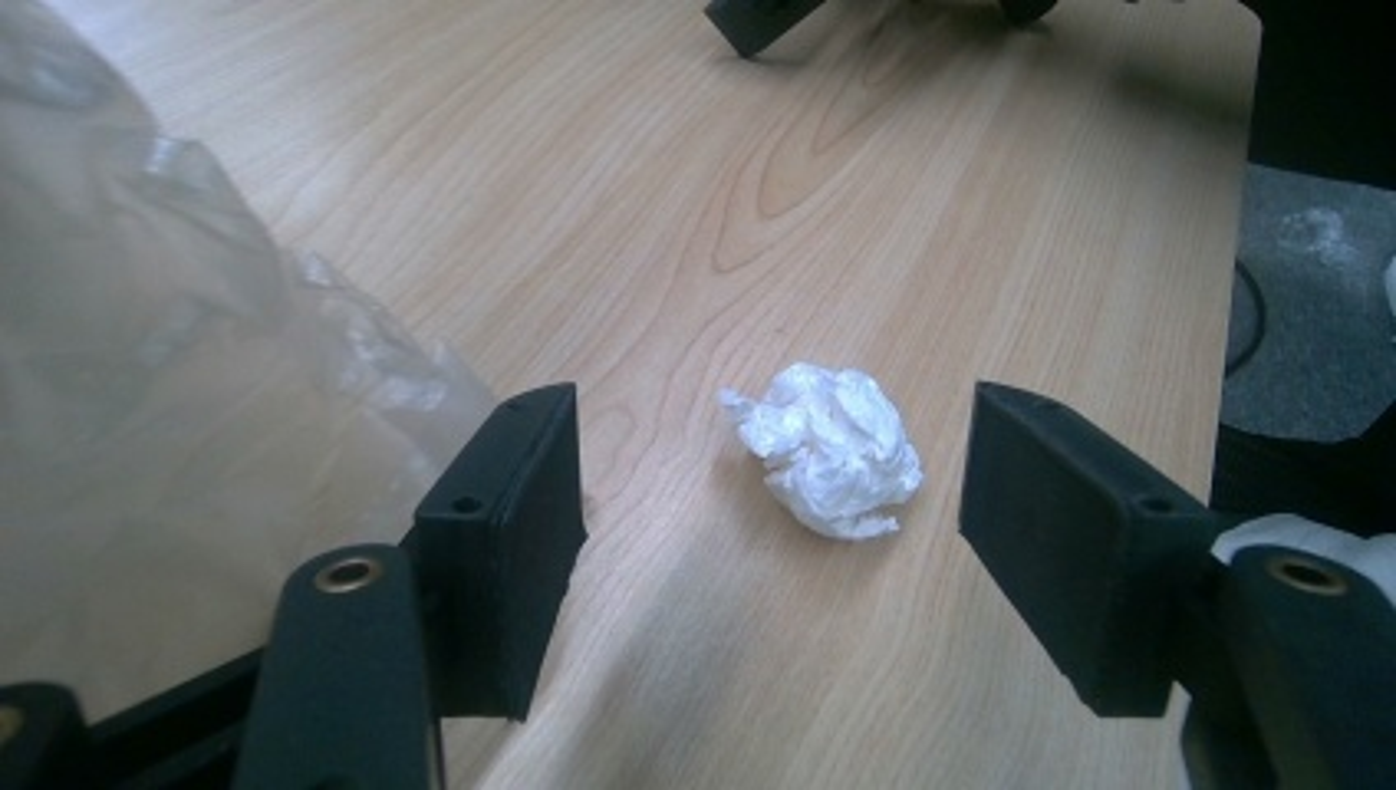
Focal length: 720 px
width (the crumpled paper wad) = 3.0 cm
